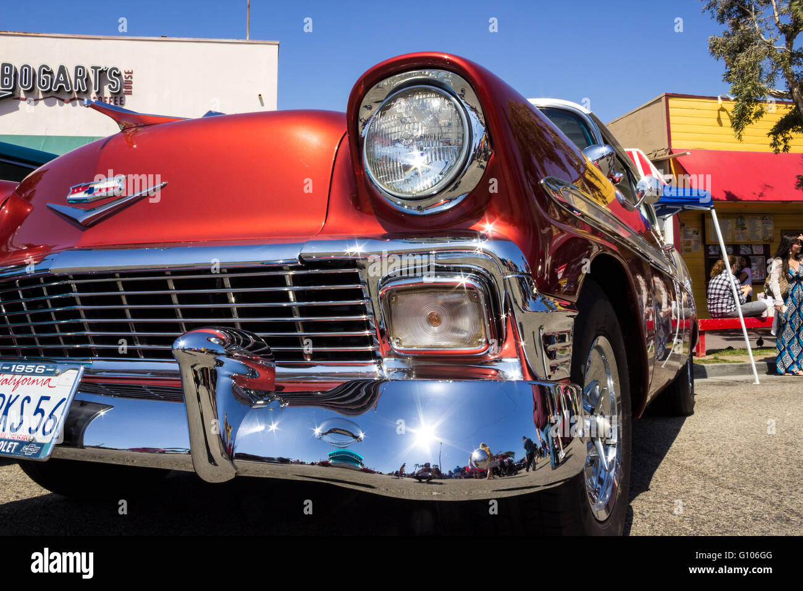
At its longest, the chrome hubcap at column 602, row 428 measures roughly 0.43 meters.
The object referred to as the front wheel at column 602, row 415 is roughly 0.57 meters long.
